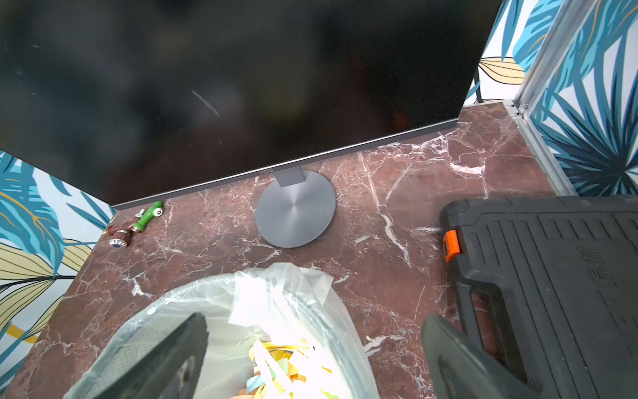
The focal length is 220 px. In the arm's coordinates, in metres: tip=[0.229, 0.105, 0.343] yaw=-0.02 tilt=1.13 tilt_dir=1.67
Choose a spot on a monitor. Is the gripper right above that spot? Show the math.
Monitor: pixel (242, 86)
Spot straight below the gripper: (338, 342)
Gap right in the picture: about -0.090 m
Gap up in the picture: about 0.231 m
Picture right, in the arm's axes = (cos(yaw), sin(yaw)) = (cos(-0.02), sin(-0.02)) = (1.000, -0.020)
Picture up, in the arm's axes = (-sin(yaw), cos(yaw)) = (0.020, 1.000)
Move = gap right * picture right + gap up * picture up = -0.090 * (1.000, -0.020) + 0.231 * (0.020, 1.000) = (-0.085, 0.233) m
Target = tip + move = (0.229, 0.105) + (-0.085, 0.233) = (0.144, 0.338) m
Distance to move = sqrt((-0.085)^2 + 0.233^2) = 0.248 m
Lined up (within 0.02 m)? 0.248 >= 0.02, so no
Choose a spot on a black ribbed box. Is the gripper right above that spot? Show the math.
Black ribbed box: pixel (552, 276)
Spot straight below the gripper: (338, 342)
Gap right in the picture: about 0.258 m
Gap up in the picture: about 0.085 m
Picture right, in the arm's axes = (cos(yaw), sin(yaw)) = (cos(-0.02), sin(-0.02)) = (1.000, -0.020)
Picture up, in the arm's axes = (-sin(yaw), cos(yaw)) = (0.020, 1.000)
Move = gap right * picture right + gap up * picture up = 0.258 * (1.000, -0.020) + 0.085 * (0.020, 1.000) = (0.260, 0.080) m
Target = tip + move = (0.229, 0.105) + (0.260, 0.080) = (0.489, 0.185) m
Distance to move = sqrt(0.260^2 + 0.080^2) = 0.272 m
Lined up (within 0.02 m)? 0.272 >= 0.02, so no
